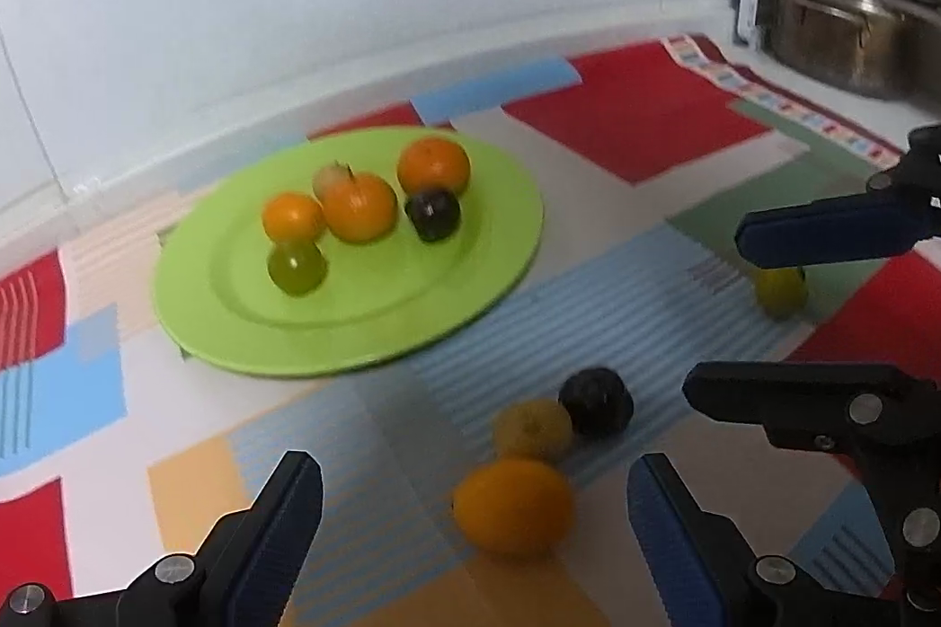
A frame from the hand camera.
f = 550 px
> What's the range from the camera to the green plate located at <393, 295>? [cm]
Roughly 26.6 centimeters from the viewpoint.
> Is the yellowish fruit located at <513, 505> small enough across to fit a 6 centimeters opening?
Yep
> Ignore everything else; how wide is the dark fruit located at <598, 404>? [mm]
Just about 22 millimeters.
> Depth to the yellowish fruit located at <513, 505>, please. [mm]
Estimated at 160 millimeters.
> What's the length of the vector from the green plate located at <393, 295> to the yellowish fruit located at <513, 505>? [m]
It comes to 0.136 meters.
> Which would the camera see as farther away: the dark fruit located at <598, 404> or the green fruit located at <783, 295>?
Farther: the green fruit
